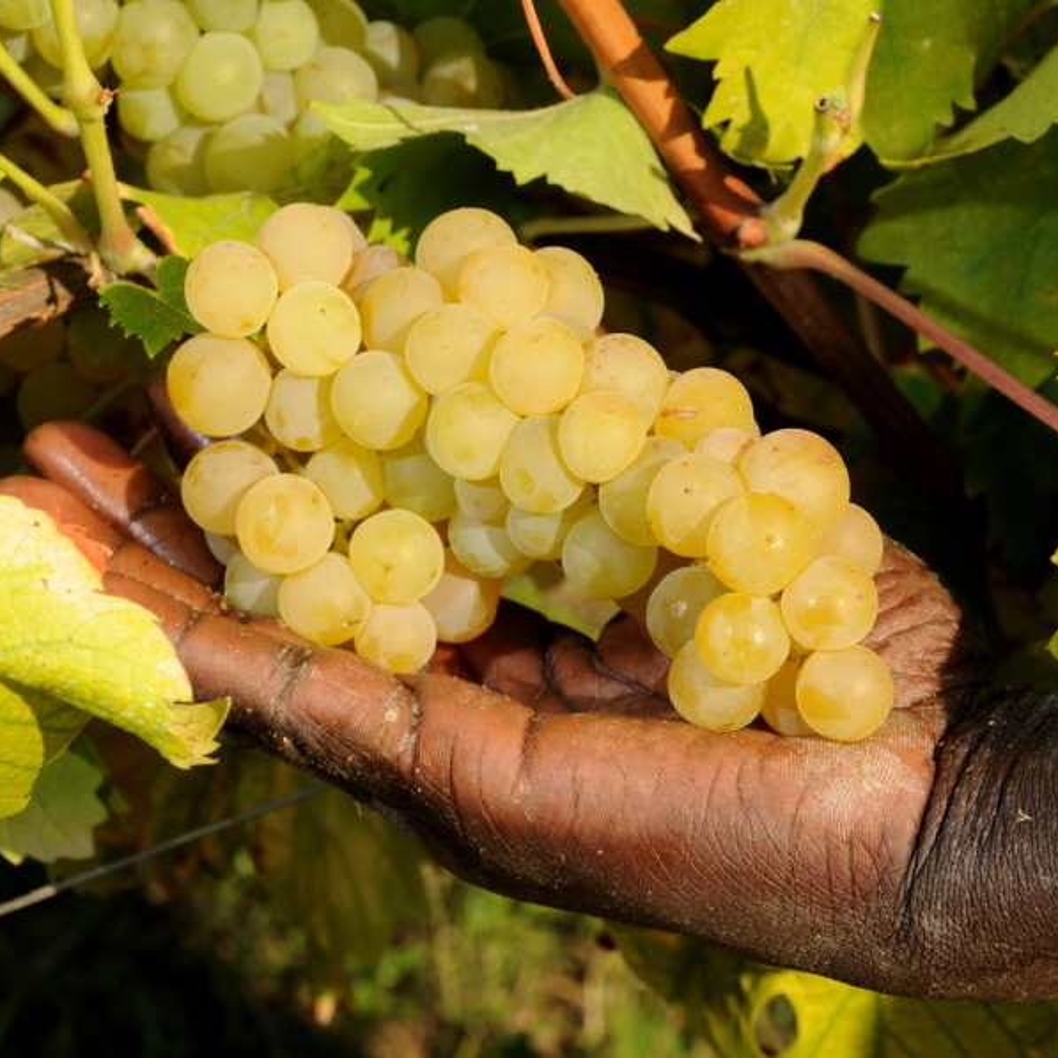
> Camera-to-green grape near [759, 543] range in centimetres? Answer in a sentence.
The z-distance from the camera to the green grape near [759, 543] is 34.6 centimetres.
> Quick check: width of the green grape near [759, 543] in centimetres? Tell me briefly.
For the green grape near [759, 543], the width is 1.7 centimetres.
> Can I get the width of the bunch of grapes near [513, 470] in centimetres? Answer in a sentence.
The span of the bunch of grapes near [513, 470] from edge to edge is 7.7 centimetres.
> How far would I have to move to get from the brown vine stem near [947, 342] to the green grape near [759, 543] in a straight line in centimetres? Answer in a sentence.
The direct distance between the brown vine stem near [947, 342] and the green grape near [759, 543] works out to 9.5 centimetres.
